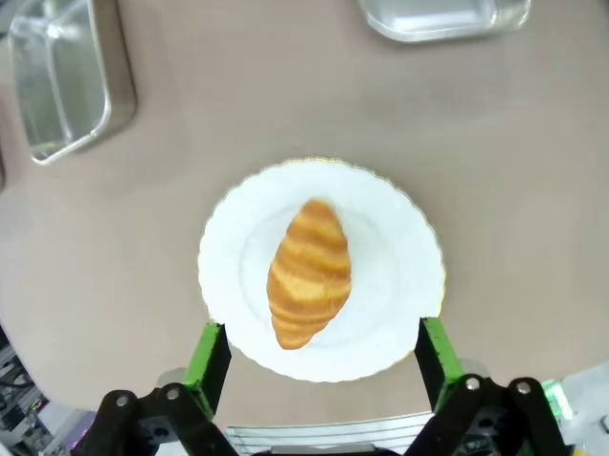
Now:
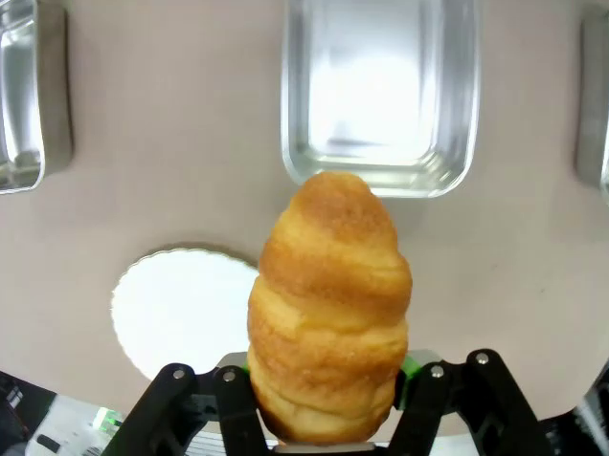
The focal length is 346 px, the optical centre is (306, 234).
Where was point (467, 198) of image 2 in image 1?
[540, 51]
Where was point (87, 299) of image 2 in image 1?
[167, 275]
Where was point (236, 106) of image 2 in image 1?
[300, 10]
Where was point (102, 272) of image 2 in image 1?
[182, 233]
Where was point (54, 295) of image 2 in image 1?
[128, 284]
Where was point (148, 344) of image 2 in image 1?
[245, 309]
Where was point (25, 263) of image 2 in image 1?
[92, 255]
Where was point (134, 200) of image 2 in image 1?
[210, 132]
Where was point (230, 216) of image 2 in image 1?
[317, 118]
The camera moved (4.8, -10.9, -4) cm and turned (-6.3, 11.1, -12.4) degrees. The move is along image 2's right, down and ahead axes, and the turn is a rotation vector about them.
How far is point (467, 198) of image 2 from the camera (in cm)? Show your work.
Same point in image 1: (540, 51)
Lens distortion: too large to triangulate
Depth ≈ 28.0 cm
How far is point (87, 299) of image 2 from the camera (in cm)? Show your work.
Same point in image 1: (167, 275)
Lens distortion: too large to triangulate
Depth ≈ 34.8 cm
